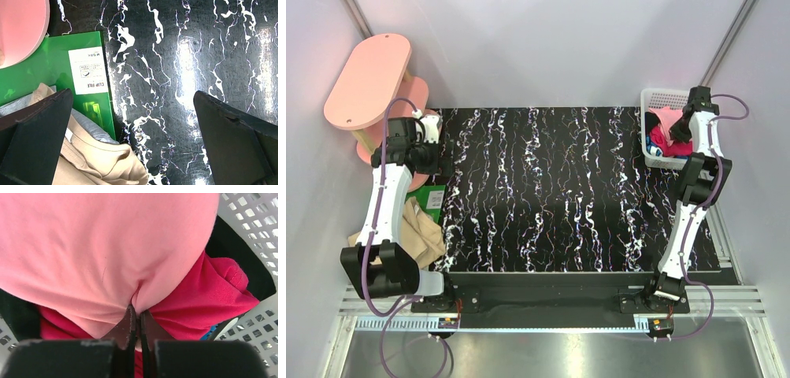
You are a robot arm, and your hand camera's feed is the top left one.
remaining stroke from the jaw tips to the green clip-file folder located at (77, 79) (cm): 12
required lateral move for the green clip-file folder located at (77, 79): left
